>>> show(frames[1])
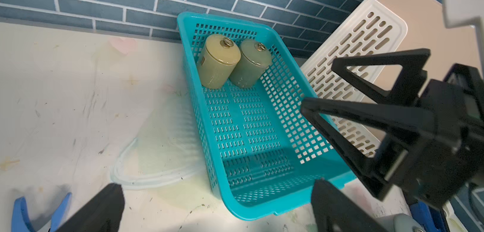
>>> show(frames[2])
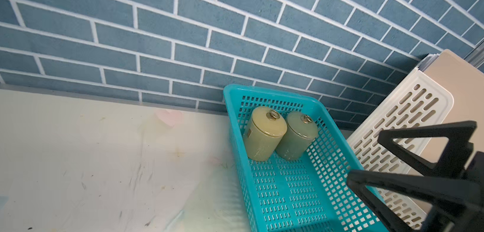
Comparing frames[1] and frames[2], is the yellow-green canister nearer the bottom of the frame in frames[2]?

yes

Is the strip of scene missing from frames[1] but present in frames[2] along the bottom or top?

top

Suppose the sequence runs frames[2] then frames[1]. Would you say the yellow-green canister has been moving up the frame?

yes

